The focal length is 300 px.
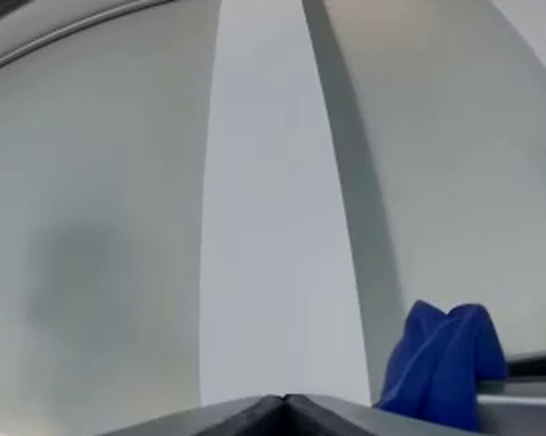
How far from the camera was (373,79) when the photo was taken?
0.707m

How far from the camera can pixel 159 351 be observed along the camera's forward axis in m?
0.483

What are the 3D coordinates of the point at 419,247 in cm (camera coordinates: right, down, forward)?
(27.9, 5.2, 53.7)

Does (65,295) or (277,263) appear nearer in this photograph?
(277,263)

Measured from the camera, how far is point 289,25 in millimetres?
607

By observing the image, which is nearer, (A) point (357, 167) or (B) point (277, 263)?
(B) point (277, 263)

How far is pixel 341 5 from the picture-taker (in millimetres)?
847

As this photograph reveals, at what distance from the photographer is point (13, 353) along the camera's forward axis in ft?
1.648

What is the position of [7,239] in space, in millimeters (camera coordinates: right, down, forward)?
(-676, 35, 630)

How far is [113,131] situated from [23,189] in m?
0.297

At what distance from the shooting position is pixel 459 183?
582 mm

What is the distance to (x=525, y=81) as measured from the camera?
2.245 ft

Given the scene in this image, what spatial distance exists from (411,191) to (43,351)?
0.829 metres

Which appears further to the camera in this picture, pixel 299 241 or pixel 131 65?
pixel 131 65

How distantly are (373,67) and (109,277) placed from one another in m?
0.789

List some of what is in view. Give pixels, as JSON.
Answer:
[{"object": "blue cloth", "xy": [445, 363]}]

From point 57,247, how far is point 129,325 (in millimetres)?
272

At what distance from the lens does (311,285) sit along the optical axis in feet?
1.225
